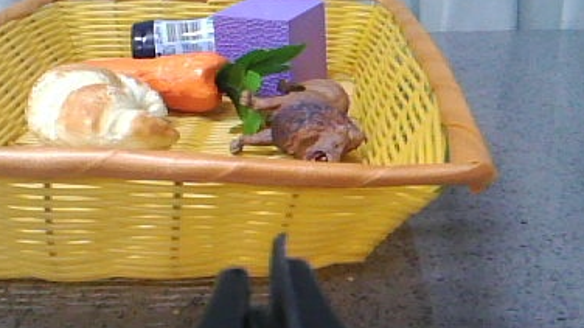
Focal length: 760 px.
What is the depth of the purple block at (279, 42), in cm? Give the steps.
Real size ≈ 8.1 cm
Edge pixels: (216, 48), (326, 39)
Apparent size = √((326 − 216)² + (48 − 39)²) = 110 px
Depth = focal length × real size / apparent size = 760 × 8.1 / 110 = 56.0 cm
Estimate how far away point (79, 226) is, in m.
0.273
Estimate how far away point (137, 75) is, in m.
0.515
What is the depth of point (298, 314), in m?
0.095
